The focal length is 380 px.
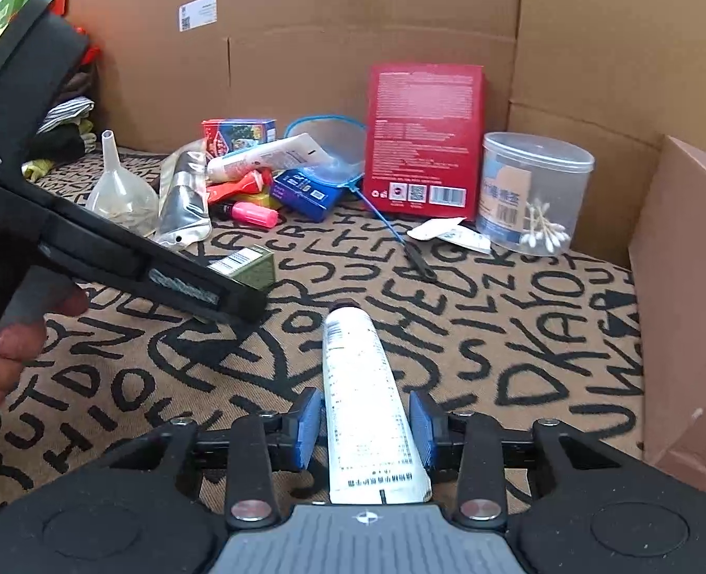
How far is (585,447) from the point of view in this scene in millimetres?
71

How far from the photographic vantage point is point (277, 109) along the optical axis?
1.393ft

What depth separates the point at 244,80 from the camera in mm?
424

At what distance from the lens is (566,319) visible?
0.746ft

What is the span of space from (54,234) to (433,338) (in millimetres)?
185

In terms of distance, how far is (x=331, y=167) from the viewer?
0.356 m

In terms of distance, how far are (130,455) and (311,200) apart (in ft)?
0.961

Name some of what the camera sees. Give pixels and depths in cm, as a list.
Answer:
- white tube (364, 409): 12.8 cm

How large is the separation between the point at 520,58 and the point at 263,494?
1.205 feet

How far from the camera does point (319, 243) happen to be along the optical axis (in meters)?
0.309

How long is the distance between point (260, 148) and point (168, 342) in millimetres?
197

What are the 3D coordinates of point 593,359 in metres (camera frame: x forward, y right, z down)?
(0.196, 0.141, 0.042)

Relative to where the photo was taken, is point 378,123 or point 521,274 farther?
point 378,123

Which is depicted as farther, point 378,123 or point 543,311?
point 378,123

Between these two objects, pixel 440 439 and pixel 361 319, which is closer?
pixel 440 439

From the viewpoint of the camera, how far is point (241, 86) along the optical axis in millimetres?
430

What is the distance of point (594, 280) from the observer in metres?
0.259

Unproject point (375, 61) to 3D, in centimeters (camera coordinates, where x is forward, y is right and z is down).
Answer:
(34.7, 2.0, -22.7)
